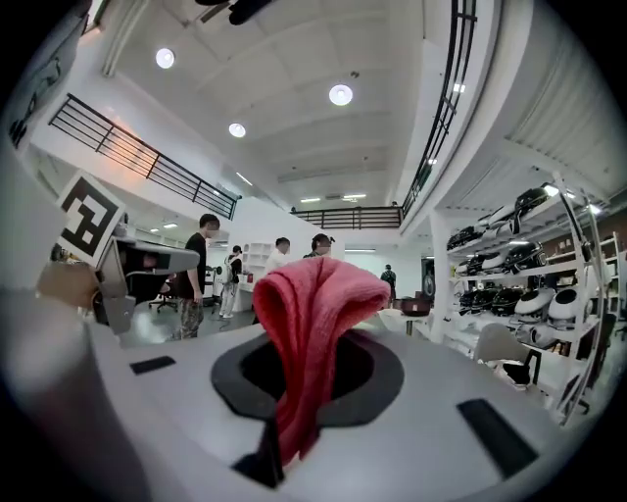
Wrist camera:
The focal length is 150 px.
farthest of the surface at (332, 161) and the surface at (395, 140)	The surface at (332, 161)
the surface at (376, 259) camera range	4.8 metres
front-most of the surface at (389, 148), the surface at (190, 216)	The surface at (190, 216)
camera depth of the surface at (217, 306)	3.5 metres
straight-line distance the surface at (376, 259) to the surface at (389, 148)	3.9 metres
the surface at (267, 229) z distance from camera	4.0 metres
